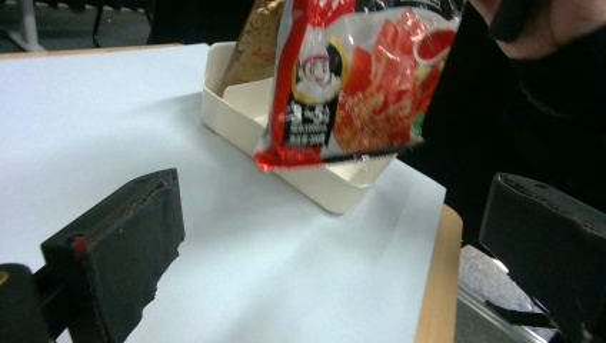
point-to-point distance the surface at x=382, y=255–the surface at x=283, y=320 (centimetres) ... 14
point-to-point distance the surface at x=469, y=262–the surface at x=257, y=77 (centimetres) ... 146
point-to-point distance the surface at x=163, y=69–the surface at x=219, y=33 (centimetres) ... 95
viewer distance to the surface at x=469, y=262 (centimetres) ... 145
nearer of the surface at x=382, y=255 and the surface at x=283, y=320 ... surface at x=283, y=320
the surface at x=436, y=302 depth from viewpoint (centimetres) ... 31
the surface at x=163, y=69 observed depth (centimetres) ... 45
